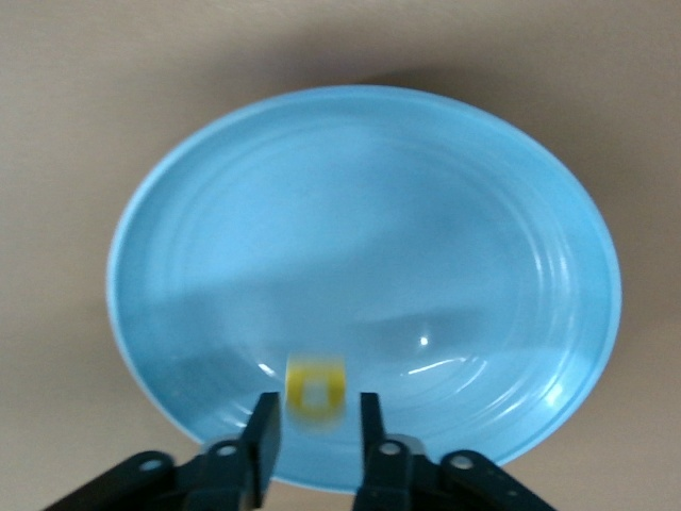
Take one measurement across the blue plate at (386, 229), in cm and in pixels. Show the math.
True size ≈ 18.8 cm
Edge pixels: (115, 330), (610, 239)
Size in the image = √((610 − 115)² + (330 − 239)²) = 503 px
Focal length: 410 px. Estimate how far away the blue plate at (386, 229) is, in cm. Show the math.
Depth = focal length × true size ÷ size in the image = 410 × 18.8 ÷ 503 = 15.3 cm
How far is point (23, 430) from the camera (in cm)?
23.5
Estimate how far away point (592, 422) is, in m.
0.21
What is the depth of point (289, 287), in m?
0.17
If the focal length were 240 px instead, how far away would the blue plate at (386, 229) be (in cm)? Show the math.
Depth = focal length × true size ÷ size in the image = 240 × 18.8 ÷ 503 = 9.0 cm
